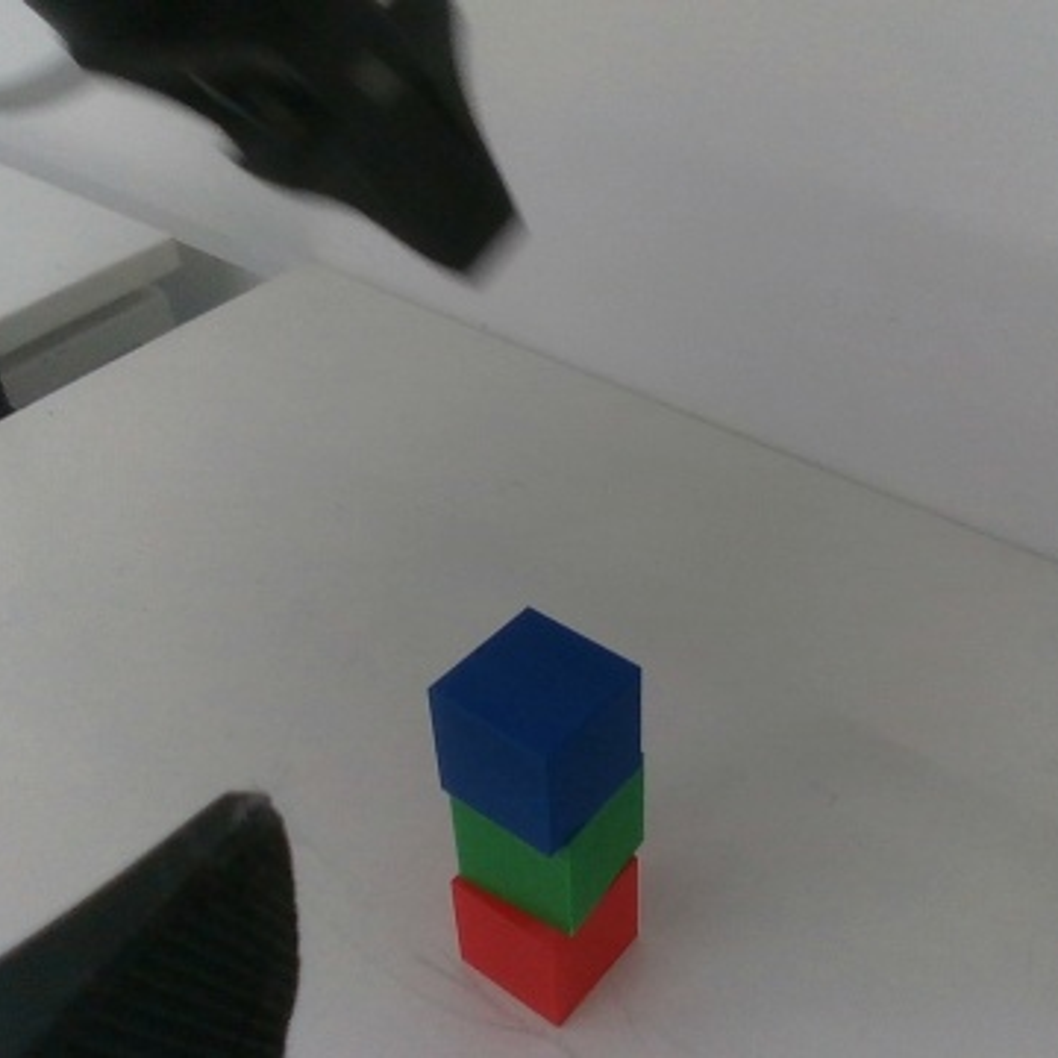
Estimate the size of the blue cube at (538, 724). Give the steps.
Physical size: about 7.1 cm
Edge pixels: (462, 801), (609, 654)
Apparent size = sqrt((609 - 462)^2 + (801 - 654)^2) = 208 px
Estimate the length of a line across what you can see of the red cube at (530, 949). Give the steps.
Physical size: about 6.6 cm
Edge pixels: (463, 957), (632, 937)
Apparent size = sqrt((632 - 463)^2 + (957 - 937)^2) = 170 px
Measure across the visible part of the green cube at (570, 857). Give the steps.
Physical size: about 6.3 cm
Edge pixels: (463, 874), (637, 847)
Apparent size = sqrt((637 - 463)^2 + (874 - 847)^2) = 176 px
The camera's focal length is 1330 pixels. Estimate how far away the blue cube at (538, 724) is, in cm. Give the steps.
Distance = focal length * physical size / apparent size = 1330 * 7.1 / 208 = 45.4 cm
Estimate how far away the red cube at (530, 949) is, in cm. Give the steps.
Distance = focal length * physical size / apparent size = 1330 * 6.6 / 170 = 51.6 cm
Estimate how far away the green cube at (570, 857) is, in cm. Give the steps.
Distance = focal length * physical size / apparent size = 1330 * 6.3 / 176 = 47.6 cm
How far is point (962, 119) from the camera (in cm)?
60.0
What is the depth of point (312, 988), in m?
0.517
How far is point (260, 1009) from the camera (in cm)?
10.7
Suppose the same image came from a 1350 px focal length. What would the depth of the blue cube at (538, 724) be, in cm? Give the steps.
Distance = focal length * physical size / apparent size = 1350 * 7.1 / 208 = 46.1 cm
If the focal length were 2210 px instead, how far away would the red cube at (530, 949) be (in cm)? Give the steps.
Distance = focal length * physical size / apparent size = 2210 * 6.6 / 170 = 85.8 cm
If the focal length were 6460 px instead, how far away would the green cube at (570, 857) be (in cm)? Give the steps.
Distance = focal length * physical size / apparent size = 6460 * 6.3 / 176 = 231.2 cm
